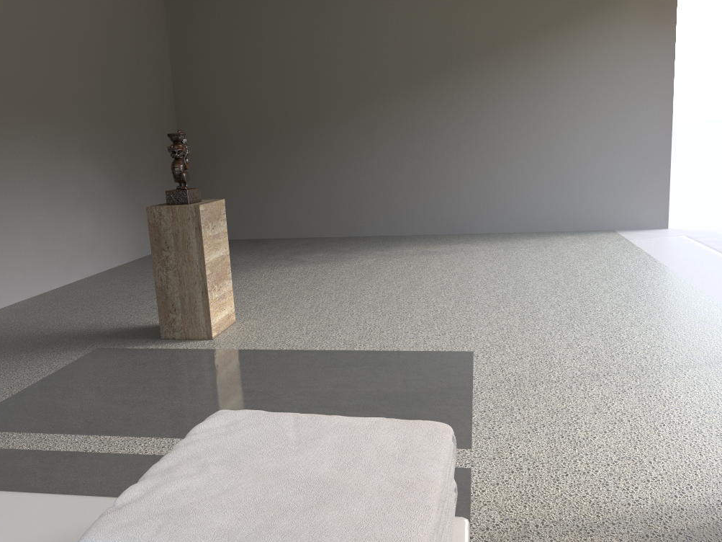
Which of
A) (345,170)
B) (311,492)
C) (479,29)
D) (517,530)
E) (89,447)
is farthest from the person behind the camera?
(345,170)

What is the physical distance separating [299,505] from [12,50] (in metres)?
4.78

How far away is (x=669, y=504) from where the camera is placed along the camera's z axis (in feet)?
5.46

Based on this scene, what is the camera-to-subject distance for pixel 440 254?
212 inches

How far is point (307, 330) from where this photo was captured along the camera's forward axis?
11.1 ft

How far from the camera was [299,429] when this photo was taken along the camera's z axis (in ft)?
2.50

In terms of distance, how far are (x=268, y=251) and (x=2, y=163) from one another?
238 cm

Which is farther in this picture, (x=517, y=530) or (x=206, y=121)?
(x=206, y=121)

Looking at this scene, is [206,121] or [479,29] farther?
[206,121]

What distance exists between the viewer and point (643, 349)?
9.29 ft

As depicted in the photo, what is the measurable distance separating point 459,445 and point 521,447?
19 centimetres

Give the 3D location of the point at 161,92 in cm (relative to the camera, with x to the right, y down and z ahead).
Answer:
(-202, -181, 645)

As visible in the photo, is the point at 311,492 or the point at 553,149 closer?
the point at 311,492

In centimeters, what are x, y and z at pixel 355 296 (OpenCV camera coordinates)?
(-4, 16, 407)

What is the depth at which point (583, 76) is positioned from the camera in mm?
5971

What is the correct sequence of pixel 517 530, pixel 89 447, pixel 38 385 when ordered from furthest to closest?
pixel 38 385
pixel 89 447
pixel 517 530

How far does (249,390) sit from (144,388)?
46cm

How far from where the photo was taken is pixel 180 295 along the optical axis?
3286 millimetres

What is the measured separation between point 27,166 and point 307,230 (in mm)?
2879

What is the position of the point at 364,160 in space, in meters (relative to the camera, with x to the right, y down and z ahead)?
(0.04, -1.13, 6.49)

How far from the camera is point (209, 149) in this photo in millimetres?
6762

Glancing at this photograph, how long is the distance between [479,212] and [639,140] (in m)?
1.62

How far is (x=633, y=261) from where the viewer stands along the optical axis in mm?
4682
